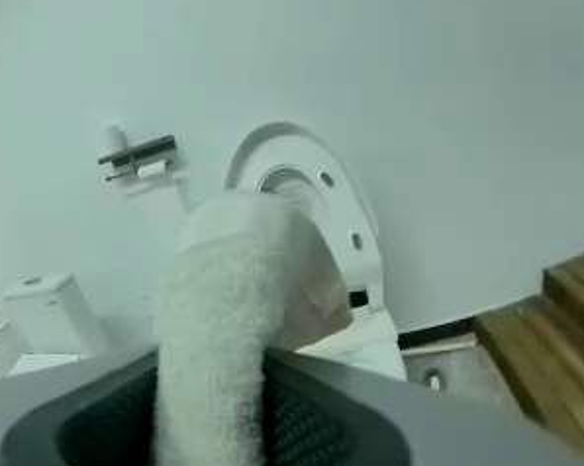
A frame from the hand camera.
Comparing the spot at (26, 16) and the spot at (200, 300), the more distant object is the spot at (26, 16).
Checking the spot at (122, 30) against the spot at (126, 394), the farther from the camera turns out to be the spot at (122, 30).
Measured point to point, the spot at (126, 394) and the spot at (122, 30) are 119.3 cm apart.
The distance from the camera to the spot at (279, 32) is 83.8 cm.
